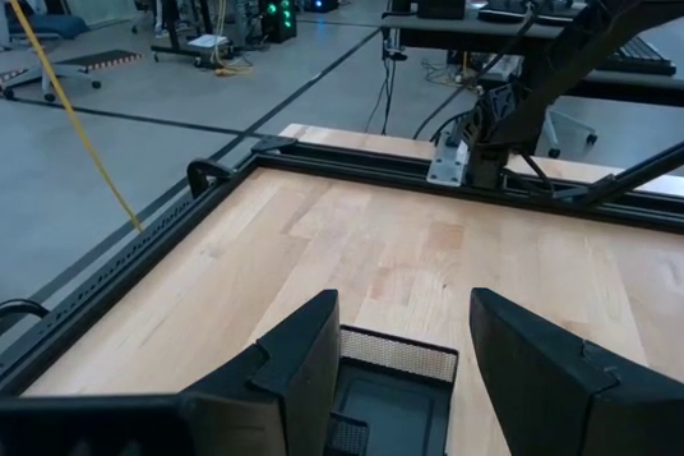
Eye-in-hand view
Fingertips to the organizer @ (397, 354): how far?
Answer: 0.267 m
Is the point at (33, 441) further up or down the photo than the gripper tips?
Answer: down
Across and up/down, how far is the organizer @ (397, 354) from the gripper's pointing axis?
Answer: 0.019 m right and 0.169 m down
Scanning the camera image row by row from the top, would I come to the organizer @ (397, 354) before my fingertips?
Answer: no
